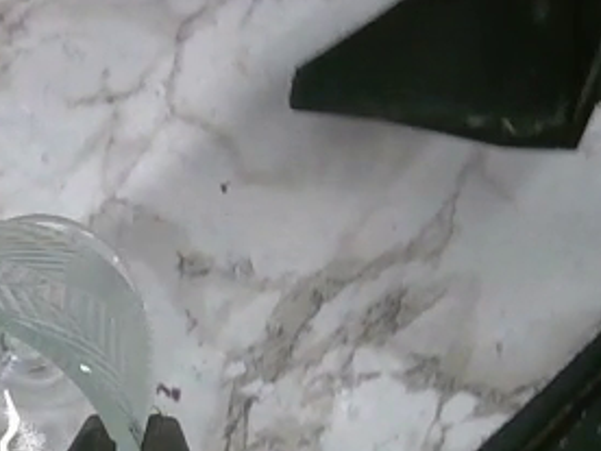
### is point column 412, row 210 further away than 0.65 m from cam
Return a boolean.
false

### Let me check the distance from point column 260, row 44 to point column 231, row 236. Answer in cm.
7.8 cm

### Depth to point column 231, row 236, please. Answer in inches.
12.6 in

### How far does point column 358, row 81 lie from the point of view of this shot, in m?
0.261 m

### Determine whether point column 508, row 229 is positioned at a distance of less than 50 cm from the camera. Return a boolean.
true

